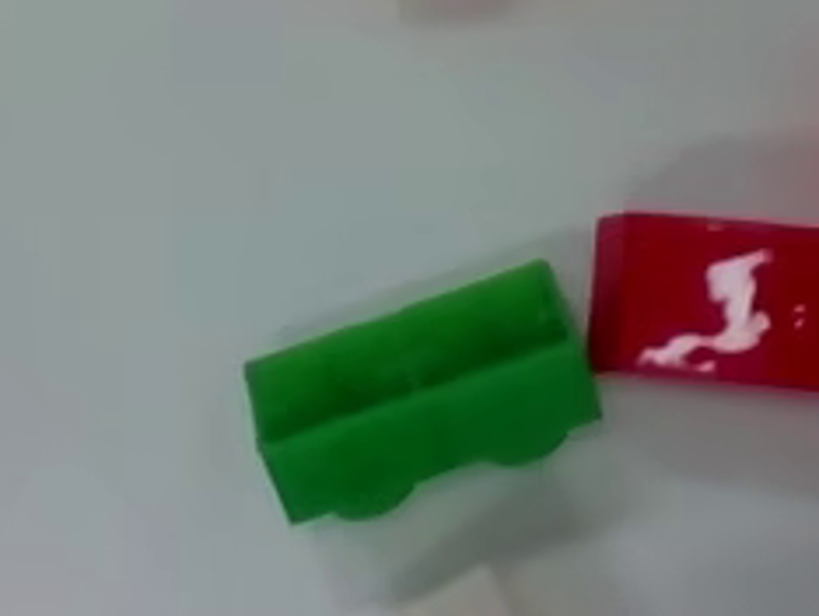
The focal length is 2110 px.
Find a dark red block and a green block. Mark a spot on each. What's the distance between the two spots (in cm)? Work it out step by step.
Dark red block: at (771, 306), depth ≈ 19.6 cm
Green block: at (467, 376), depth ≈ 19.2 cm
Offset in the image plane ≈ 2.9 cm
Depth offset = 19.6 - 19.2 = 0.4 cm
Distance = sqrt(offset in the image plane^2 + depth offset^2) = sqrt(2.9^2 + 0.4^2) = 2.9 cm
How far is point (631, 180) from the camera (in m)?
0.208
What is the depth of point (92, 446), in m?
0.205
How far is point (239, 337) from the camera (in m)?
0.207
